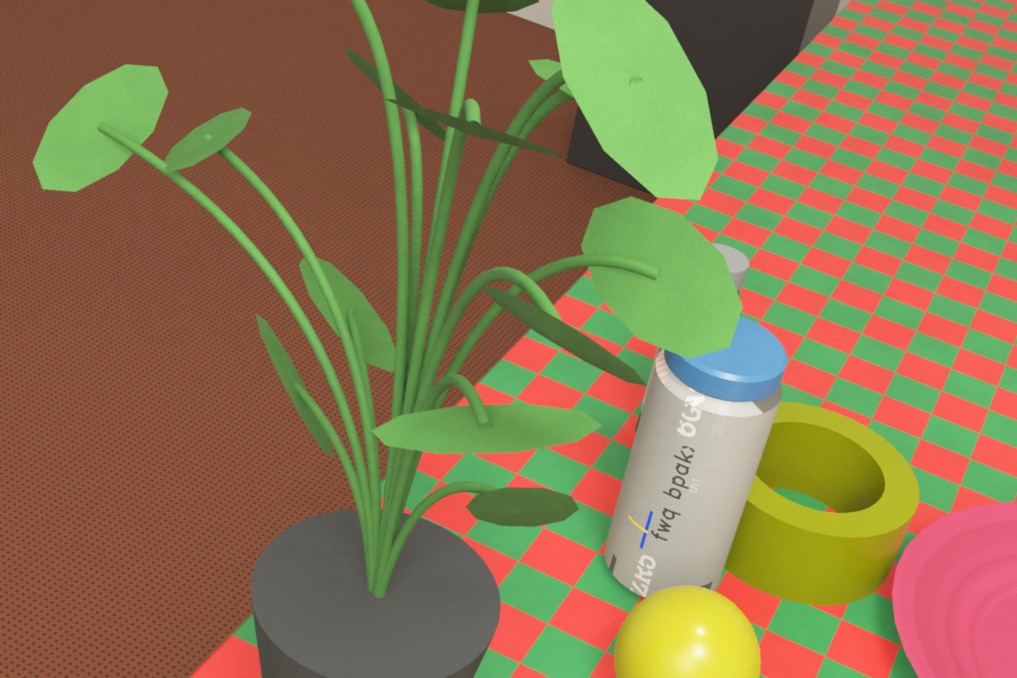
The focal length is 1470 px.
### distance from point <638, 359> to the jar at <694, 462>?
9.6 inches

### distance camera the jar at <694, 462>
27.2 inches

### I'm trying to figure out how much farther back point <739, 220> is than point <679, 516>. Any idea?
15.8 inches

